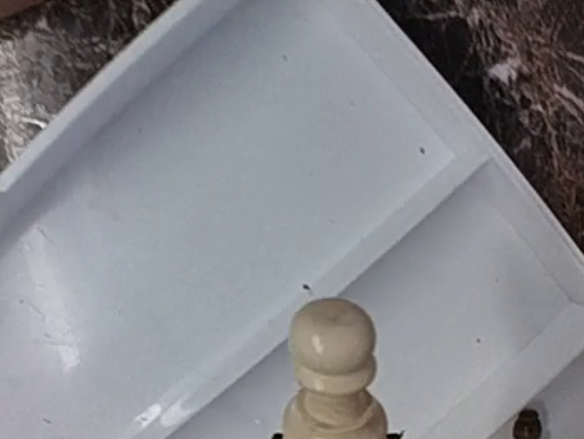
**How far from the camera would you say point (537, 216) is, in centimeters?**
The camera is 18.4cm from point (537, 216).

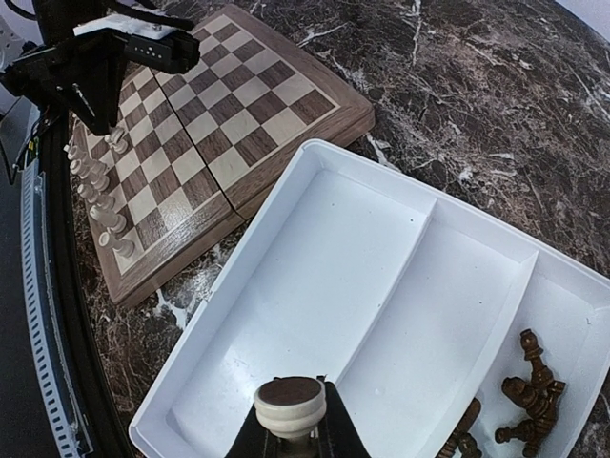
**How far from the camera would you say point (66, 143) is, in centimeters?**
The camera is 40.8cm from point (66, 143).

